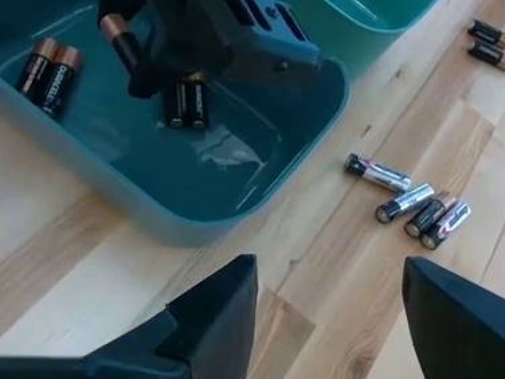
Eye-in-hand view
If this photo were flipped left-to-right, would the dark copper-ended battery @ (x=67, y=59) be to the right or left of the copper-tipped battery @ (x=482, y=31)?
Right.
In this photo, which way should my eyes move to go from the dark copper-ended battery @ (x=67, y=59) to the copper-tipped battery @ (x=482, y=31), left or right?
Right.
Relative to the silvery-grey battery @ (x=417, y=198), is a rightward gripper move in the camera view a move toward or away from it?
Toward.
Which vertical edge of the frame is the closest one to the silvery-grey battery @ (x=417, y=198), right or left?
Right.
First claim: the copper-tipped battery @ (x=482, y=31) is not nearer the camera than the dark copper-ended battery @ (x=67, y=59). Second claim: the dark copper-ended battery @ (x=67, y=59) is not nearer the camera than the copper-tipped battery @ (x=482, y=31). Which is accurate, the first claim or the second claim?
The first claim.
